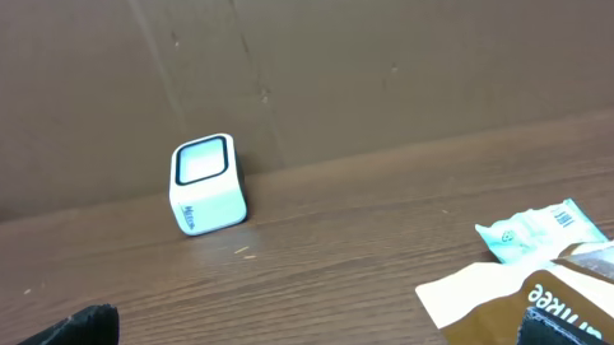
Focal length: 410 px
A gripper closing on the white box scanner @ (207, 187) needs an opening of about 9.4 centimetres.
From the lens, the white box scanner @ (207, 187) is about 52.2 centimetres away.
